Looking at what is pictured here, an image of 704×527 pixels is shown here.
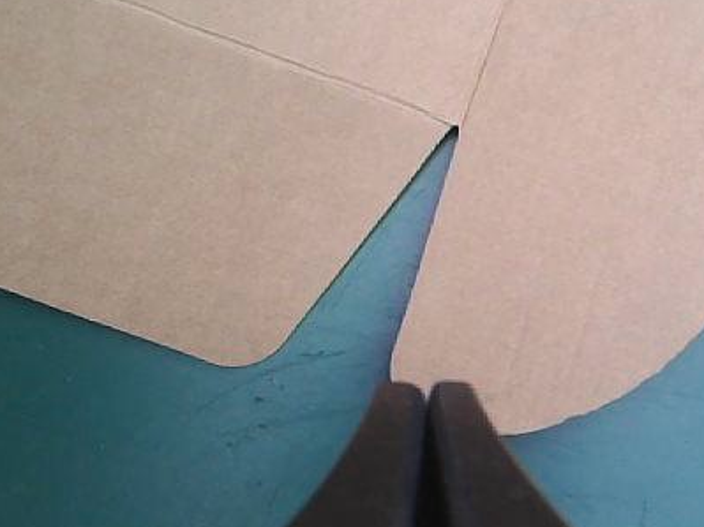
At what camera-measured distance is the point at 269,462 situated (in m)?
0.254

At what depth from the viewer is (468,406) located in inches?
4.30

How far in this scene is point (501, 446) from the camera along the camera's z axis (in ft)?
0.325

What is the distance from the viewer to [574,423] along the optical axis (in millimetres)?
253

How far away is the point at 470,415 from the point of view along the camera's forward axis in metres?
0.107

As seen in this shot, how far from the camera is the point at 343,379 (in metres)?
0.256

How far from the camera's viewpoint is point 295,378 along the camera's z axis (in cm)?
25.6

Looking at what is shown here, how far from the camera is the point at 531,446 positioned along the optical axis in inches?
9.95

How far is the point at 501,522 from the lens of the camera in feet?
0.276
